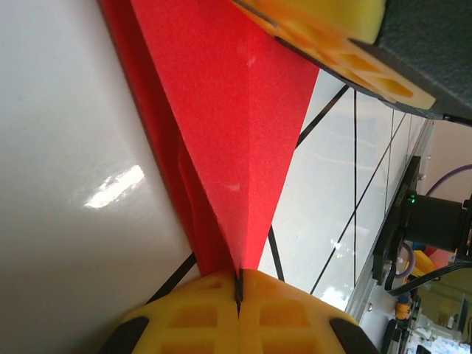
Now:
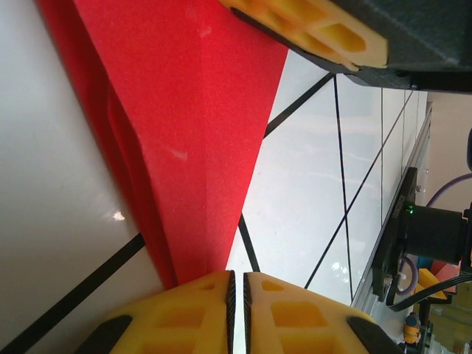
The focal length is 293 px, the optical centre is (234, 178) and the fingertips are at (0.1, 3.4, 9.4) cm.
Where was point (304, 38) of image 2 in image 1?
[346, 72]
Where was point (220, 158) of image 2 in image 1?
[258, 179]
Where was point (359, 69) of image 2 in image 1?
[397, 102]
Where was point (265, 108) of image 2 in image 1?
[297, 125]
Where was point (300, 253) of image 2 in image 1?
[315, 250]
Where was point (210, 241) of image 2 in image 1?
[248, 251]
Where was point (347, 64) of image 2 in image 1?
[386, 97]
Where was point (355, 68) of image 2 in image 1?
[392, 101]
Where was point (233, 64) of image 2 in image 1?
[272, 87]
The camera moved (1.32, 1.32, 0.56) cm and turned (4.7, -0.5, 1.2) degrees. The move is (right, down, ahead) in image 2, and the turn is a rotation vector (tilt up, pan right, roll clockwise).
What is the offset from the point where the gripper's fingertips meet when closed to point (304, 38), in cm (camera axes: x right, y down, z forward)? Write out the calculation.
Same point in image 1: (346, 72)
Lens distortion: small
Without the rotation = (346, 72) rotated by (-4.7, 0.5, -1.2) degrees = (344, 96)
Parallax in y = 96 − 38 = 58 px
Pixels from centre = 96 − 178 = -82 px
Depth = (focal length × move down − pixels from centre × move ahead) / parallax = (293 × 1.32 − (-82) × 0.56) / 58 = (386.76 − (-45.92)) / 58 = 432.68 / 58 = 7.5 cm
Right of the camera = (x − centre x) × depth / focal length = (304 − 234) × 7.5 / 293 = 1.8 cm
Down from the camera = (y − centre y) × depth / focal length = (38 − 178) × 7.5 / 293 = -3.6 cm
From the fingertips = (right, down, depth) − fingertips = (1.8, -3.6, 7.5) − (0.1, 3.4, 9.4) = (1.7, -7.0, -1.9) cm
Would the fingertips close on that exact spot? no
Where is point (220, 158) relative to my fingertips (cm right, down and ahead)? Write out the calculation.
Same point in image 1: (258, 179)
Lens distortion: small
Without the rotation = (258, 179) rotated by (-4.7, 0.5, -1.2) degrees = (261, 203)
Parallax in y = 203 − 158 = 45 px
Pixels from centre = 203 − 178 = 25 px
Depth = (focal length × move down − pixels from centre × move ahead) / parallax = (293 × 1.32 − 25 × 0.56) / 45 = (386.76 − 14) / 45 = 372.76 / 45 = 8.3 cm
Right of the camera = (x − centre x) × depth / focal length = (220 − 234) × 8.3 / 293 = -0.4 cm
Down from the camera = (y − centre y) × depth / focal length = (158 − 178) × 8.3 / 293 = -0.6 cm
From the fingertips = (right, down, depth) − fingertips = (-0.4, -0.6, 8.3) − (0.1, 3.4, 9.4) = (-0.5, -4.0, -1.1) cm
Would the fingertips close on that exact spot? no
